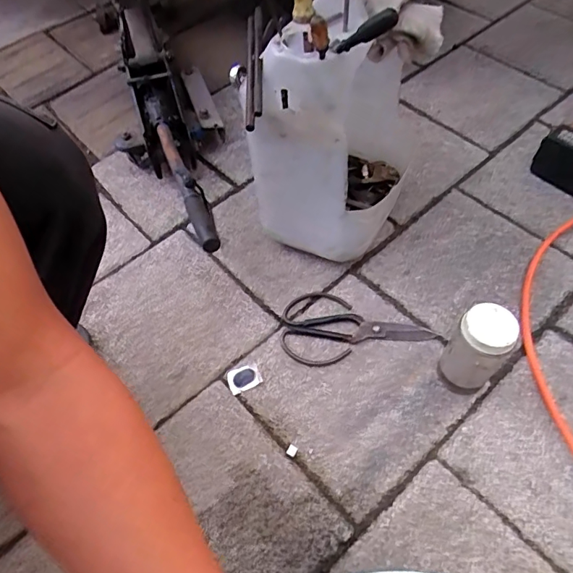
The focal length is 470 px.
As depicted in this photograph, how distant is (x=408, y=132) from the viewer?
828mm

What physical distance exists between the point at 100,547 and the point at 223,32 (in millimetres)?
1033

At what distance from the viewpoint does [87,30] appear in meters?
1.061

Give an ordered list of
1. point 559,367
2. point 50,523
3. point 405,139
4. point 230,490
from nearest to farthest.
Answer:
point 50,523, point 230,490, point 559,367, point 405,139

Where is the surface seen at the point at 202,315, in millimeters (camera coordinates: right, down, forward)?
(-119, 40, 664)

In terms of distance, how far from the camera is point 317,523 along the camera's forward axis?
0.513m

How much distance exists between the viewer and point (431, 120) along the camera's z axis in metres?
0.862

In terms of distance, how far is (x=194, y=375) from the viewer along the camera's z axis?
0.611 meters

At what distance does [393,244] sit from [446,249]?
0.257ft

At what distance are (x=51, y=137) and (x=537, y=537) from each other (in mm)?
590

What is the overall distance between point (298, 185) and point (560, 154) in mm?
425

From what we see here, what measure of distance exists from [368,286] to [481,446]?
0.818 ft

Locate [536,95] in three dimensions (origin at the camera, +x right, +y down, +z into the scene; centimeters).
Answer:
(46.0, -35.1, 86.6)

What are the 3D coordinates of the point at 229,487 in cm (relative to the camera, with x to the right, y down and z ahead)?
(-6.5, 23.1, 54.0)

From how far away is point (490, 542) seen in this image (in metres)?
0.492

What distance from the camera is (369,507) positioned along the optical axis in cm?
52.2

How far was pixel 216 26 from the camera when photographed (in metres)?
1.044

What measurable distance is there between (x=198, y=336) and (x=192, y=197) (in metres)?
0.187

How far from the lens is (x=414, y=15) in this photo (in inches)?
17.34

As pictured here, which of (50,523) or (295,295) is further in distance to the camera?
(295,295)

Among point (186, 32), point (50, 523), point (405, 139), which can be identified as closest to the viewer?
point (50, 523)

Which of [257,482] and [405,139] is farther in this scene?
[405,139]

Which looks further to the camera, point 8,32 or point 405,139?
point 8,32
